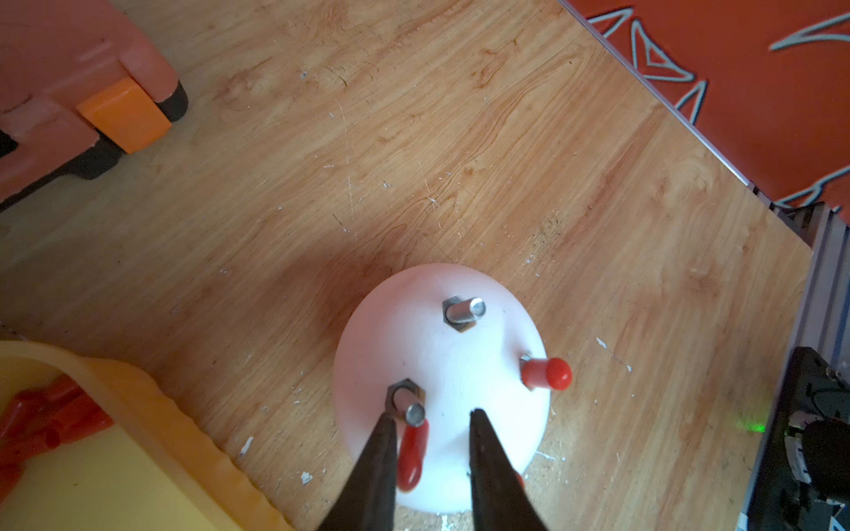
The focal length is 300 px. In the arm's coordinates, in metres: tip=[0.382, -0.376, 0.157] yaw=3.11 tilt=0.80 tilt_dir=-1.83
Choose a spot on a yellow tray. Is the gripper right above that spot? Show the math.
Yellow tray: at (146, 474)
Going straight down, the gripper lands at: (421, 416)
Gap right in the image ~ -0.141 m
Gap up in the image ~ -0.042 m
Image right, in the arm's axes = (cos(yaw), sin(yaw)) = (cos(3.11), sin(3.11)) = (-1.000, 0.032)
Image up, in the arm's axes = (-sin(yaw), cos(yaw)) = (-0.032, -1.000)
Move = gap right * image right + gap up * image up = -0.141 * (-1.000, 0.032) + (-0.042) * (-0.032, -1.000) = (0.142, 0.037) m
New position = tip + move = (0.382, -0.376) + (0.142, 0.037) = (0.524, -0.339) m
Length of the move = sqrt(0.142**2 + 0.037**2) = 0.147 m
Lined up (within 0.02 m)? 0.147 >= 0.02, so no
